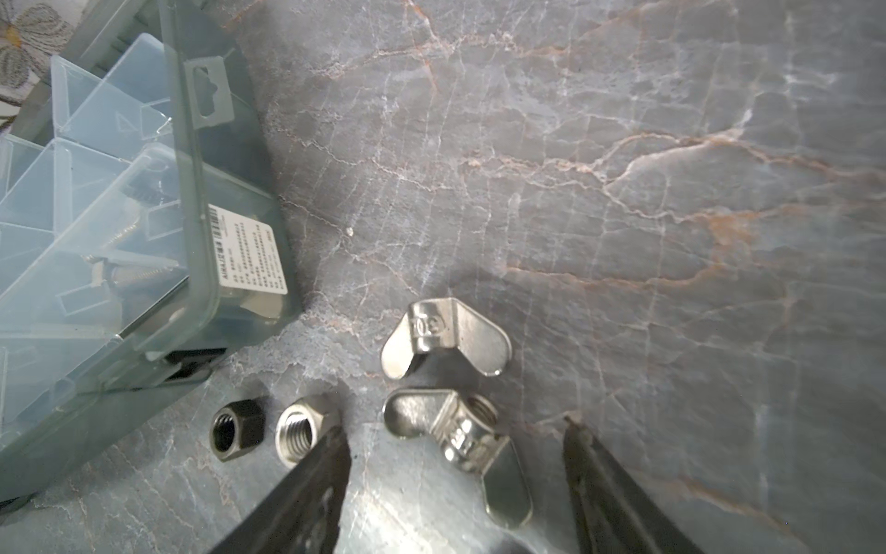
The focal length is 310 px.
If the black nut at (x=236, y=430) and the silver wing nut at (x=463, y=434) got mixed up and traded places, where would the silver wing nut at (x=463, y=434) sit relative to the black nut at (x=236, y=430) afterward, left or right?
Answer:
left
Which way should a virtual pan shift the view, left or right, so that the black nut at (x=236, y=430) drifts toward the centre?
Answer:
left
